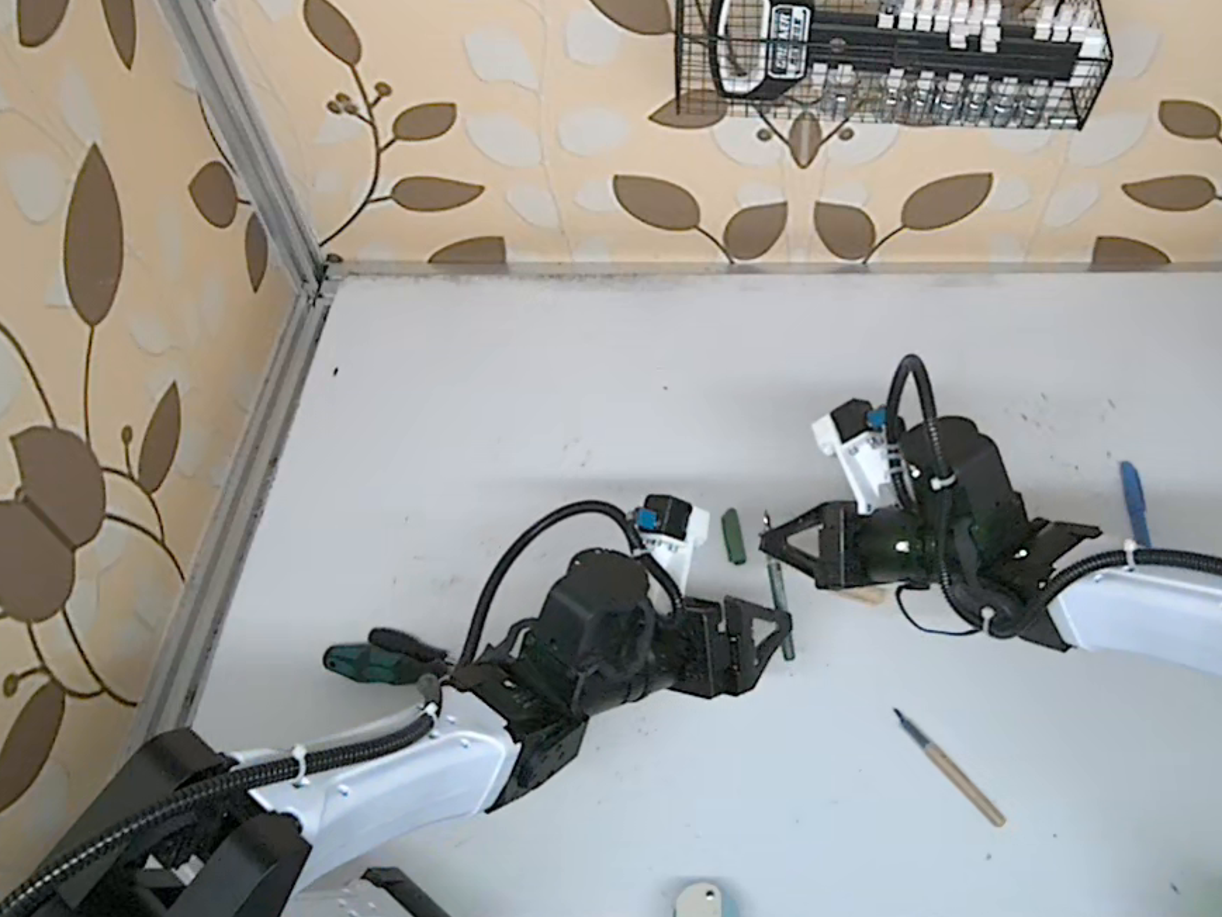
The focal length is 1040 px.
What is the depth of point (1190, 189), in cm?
117.2
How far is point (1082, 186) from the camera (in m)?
1.168
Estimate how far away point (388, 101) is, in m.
1.087
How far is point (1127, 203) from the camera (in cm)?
118.6
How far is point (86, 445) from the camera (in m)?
0.869
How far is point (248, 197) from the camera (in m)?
1.144
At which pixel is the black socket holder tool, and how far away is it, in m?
(768, 38), 0.852 m
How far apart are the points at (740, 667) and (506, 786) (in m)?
0.195
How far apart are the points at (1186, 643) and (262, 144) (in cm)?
101.8
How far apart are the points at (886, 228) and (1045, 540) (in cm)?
57.6
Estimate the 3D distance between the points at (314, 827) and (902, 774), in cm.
52.4
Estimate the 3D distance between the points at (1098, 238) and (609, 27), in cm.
61.6
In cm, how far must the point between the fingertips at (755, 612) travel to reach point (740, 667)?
9.8
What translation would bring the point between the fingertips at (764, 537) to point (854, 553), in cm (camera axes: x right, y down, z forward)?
6.7, -0.2, -8.4
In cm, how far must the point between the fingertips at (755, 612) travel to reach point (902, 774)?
18.2
